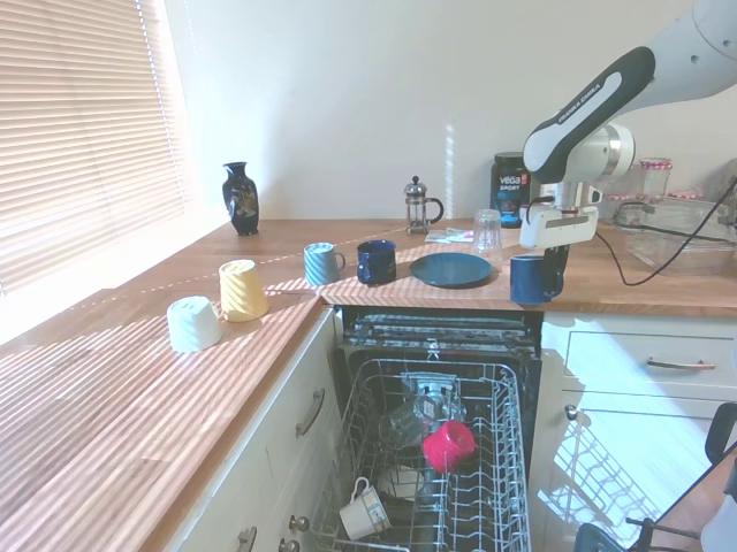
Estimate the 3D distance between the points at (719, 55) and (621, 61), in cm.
10.8
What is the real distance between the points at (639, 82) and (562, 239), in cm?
35.5
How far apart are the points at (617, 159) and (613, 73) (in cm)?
17.2
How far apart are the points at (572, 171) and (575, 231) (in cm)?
20.0
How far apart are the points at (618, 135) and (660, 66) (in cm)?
18.3
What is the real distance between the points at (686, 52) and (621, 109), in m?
0.092
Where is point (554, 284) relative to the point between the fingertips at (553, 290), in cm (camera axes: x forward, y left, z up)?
-1.8, 0.5, 1.2
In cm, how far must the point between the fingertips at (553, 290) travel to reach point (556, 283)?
2.3
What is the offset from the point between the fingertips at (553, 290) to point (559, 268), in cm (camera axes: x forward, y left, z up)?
-2.5, -0.2, 4.5
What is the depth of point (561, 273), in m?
0.918
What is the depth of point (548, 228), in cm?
85.3
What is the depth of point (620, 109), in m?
0.613
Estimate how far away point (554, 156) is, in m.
0.712
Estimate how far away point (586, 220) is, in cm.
91.7
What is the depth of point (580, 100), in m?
0.657
